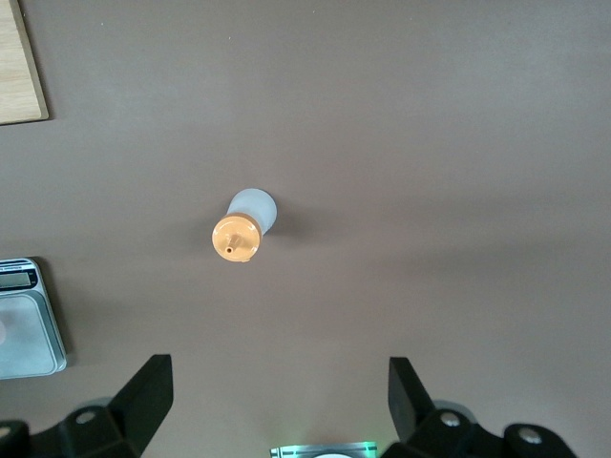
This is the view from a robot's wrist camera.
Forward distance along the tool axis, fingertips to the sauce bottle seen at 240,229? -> Approximately 9.8 in
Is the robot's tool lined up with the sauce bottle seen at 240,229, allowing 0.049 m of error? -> No
